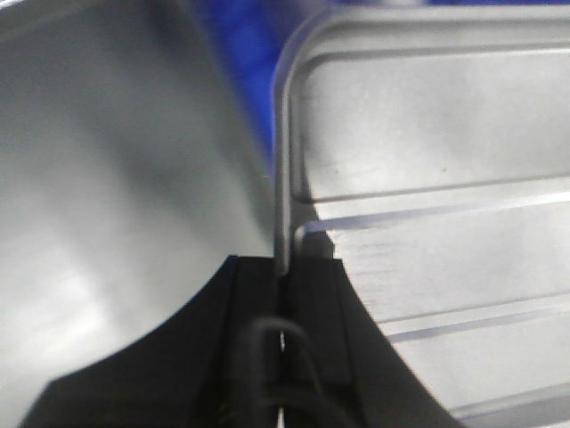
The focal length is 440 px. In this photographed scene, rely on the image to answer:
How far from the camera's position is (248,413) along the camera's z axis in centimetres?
7.6

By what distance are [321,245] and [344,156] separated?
27mm

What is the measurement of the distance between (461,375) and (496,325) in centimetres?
2.7

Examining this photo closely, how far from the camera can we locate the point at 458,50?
0.398 feet

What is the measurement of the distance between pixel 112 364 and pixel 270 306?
0.04m

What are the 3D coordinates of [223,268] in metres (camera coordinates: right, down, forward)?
(-0.012, 0.018, 0.107)

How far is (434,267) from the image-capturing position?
0.15 meters

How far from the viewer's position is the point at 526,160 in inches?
5.50

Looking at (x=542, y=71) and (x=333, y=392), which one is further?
(x=542, y=71)

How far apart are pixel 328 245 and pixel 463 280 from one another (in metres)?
0.06

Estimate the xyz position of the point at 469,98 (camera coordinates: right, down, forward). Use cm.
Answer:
(5.7, -2.8, 12.9)

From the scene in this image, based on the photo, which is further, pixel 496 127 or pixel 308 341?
pixel 496 127

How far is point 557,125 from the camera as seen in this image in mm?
137

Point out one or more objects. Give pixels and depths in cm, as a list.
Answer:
- tray (427, 178): 13.8 cm

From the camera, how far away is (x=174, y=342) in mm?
76

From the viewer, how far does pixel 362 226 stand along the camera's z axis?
139 millimetres

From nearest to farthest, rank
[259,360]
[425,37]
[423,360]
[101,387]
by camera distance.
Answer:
[101,387] → [259,360] → [425,37] → [423,360]

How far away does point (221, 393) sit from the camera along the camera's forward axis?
2.93 inches
